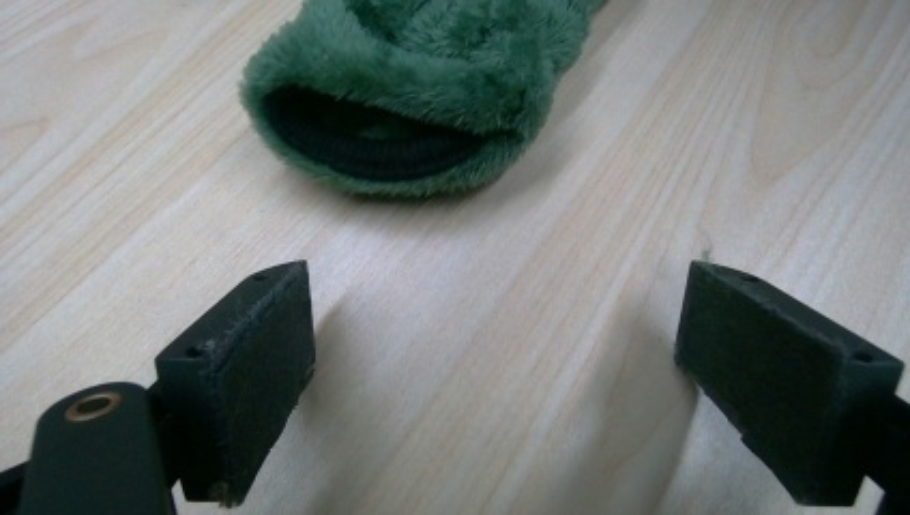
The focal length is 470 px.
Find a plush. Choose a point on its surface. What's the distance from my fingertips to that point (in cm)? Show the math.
Where the fingertips would meet: pixel (494, 288), depth ≈ 11.4 cm
Plush: pixel (395, 89), depth ≈ 9.9 cm
Ahead = object depth - fingertip depth = 9.9 - 11.4 = -1.5 cm
Right of the fingertips ≈ -2.2 cm
Down from the fingertips ≈ -4.3 cm
Straight-line distance = √(ahead² + right² + down²) = √((-1.5)² + (-2.2)² + (-4.3)²) = 5.1 cm
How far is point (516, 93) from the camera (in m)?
0.101
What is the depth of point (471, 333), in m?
0.105
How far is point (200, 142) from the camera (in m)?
0.125
